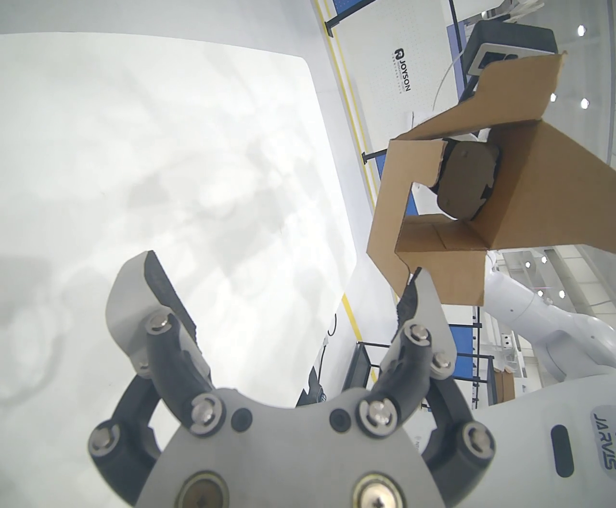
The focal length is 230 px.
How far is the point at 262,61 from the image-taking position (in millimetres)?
401

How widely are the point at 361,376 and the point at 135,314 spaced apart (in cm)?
239.8

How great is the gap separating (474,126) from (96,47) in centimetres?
31.9

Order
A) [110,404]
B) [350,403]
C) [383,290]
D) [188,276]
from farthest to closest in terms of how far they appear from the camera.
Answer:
[383,290] → [188,276] → [110,404] → [350,403]

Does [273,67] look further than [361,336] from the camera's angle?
No

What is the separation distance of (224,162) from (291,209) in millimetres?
172

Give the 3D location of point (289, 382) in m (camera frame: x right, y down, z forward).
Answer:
(-0.008, 0.234, 0.430)

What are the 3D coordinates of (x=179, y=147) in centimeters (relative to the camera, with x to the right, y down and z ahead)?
(-13.5, -13.0, 26.6)

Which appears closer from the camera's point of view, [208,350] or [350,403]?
[350,403]

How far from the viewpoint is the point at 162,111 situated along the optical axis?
0.25 metres

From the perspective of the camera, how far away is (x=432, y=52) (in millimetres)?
2004

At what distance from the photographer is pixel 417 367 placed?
0.07 meters

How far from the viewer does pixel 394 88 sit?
90.61 inches

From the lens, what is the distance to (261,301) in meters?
0.38

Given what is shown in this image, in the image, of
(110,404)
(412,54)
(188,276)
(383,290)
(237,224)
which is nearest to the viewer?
(110,404)

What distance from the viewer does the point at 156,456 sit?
0.210 feet

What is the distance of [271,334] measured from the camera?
1.285 feet

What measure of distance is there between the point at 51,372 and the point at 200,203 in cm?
21.4

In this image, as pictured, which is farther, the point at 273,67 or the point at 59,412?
the point at 273,67

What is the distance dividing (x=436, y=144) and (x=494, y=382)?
2109mm

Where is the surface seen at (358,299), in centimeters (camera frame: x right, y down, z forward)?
(66.3, 42.7, 236.9)

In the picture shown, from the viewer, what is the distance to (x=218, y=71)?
12.48 inches

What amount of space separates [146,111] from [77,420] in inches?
11.65
